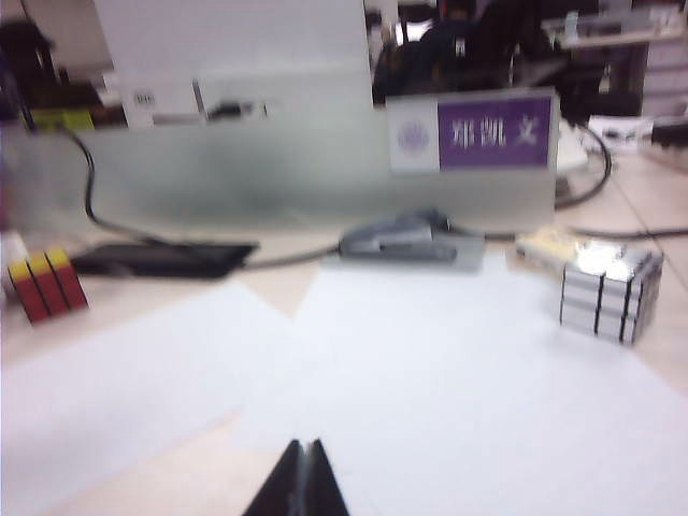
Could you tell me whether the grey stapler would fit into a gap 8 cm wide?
yes

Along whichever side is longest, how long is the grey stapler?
15.4 cm

